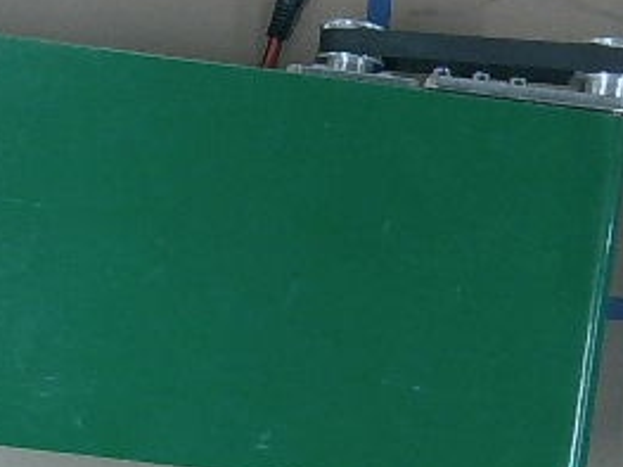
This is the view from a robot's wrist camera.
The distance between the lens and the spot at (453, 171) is 413 mm.
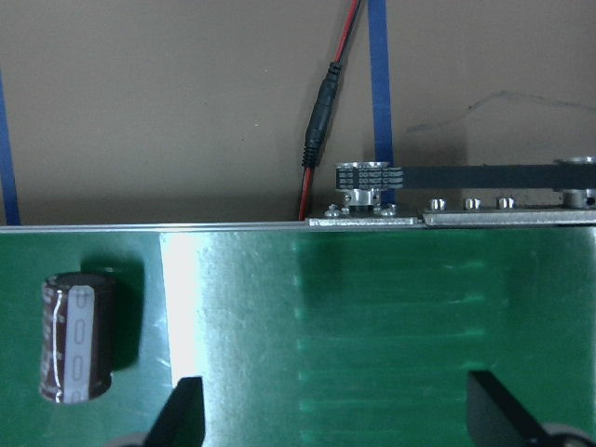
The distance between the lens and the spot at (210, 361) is 206 mm.
